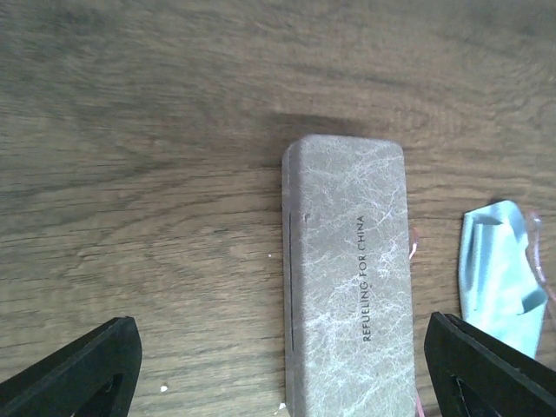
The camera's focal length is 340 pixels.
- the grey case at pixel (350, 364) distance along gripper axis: 2.2 inches.
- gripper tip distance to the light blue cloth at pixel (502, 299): 8.6 inches.
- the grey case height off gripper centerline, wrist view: Down by 2.9 inches.
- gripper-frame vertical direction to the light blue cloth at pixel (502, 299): Down.
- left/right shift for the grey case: Right by 1.4 inches.
